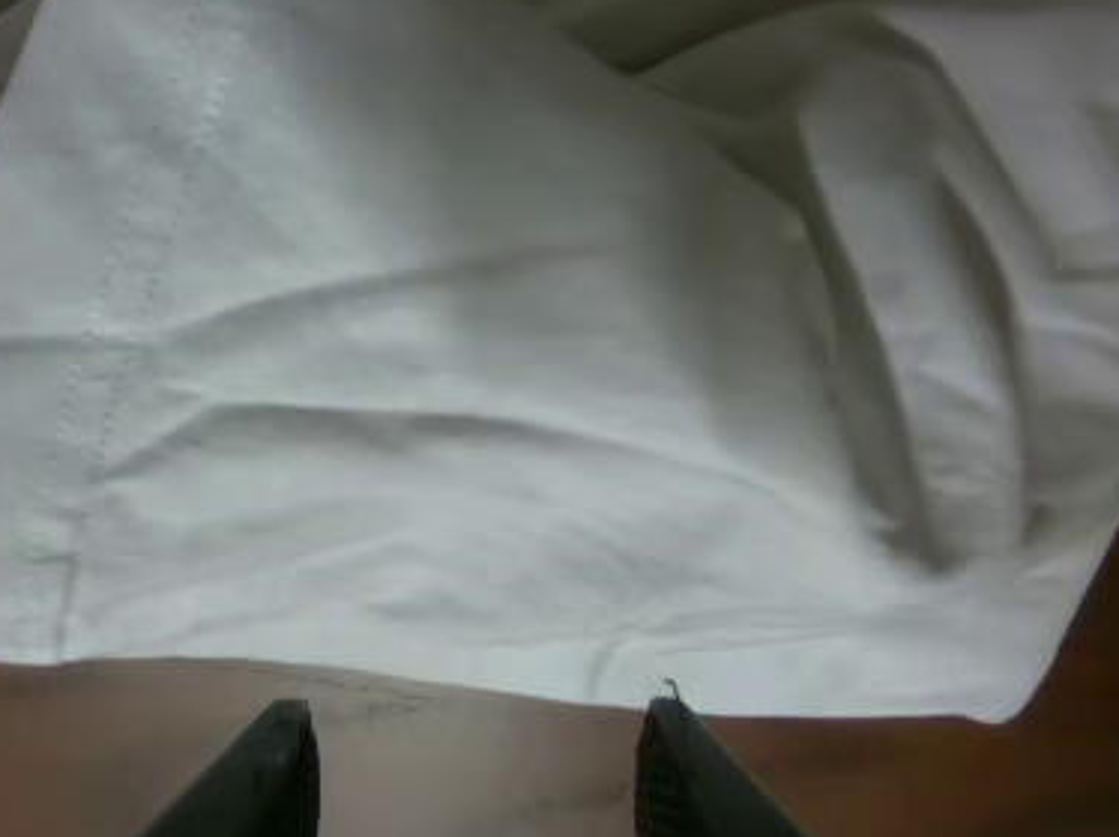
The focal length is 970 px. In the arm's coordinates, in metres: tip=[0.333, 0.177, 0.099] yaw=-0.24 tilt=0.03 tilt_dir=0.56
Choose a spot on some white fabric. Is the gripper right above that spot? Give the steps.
White fabric: at (483, 291)
Going straight down, the gripper lands at: (472, 522)
Gap right in the image ≈ 0.001 m
Gap up in the image ≈ 0.036 m
Image right, in the arm's axes = (cos(yaw), sin(yaw)) = (cos(-0.24), sin(-0.24)) = (0.971, -0.238)
Image up, in the arm's axes = (-sin(yaw), cos(yaw)) = (0.238, 0.971)
Move = gap right × image right + gap up × image up = 0.001 × (0.971, -0.238) + 0.036 × (0.238, 0.971) = (0.010, 0.035) m
New position = tip + move = (0.333, 0.177) + (0.010, 0.035) = (0.343, 0.212) m
Length of the move = √(0.010² + 0.035²) = 0.036 m
Lined up (within 0.02 m)? 0.036 ≥ 0.02, so no
